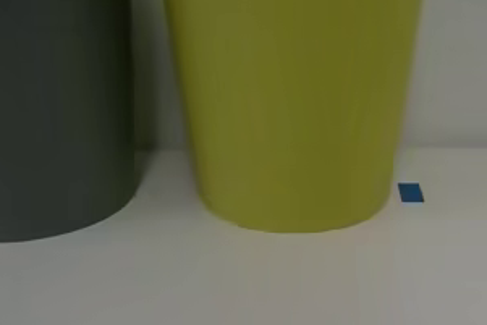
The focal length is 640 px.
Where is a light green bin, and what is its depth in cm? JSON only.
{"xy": [290, 52], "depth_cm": 39.1}
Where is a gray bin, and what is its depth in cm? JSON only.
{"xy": [25, 52], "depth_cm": 38.5}
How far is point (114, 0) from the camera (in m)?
0.423
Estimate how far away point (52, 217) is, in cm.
45.0
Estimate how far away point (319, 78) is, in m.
0.402
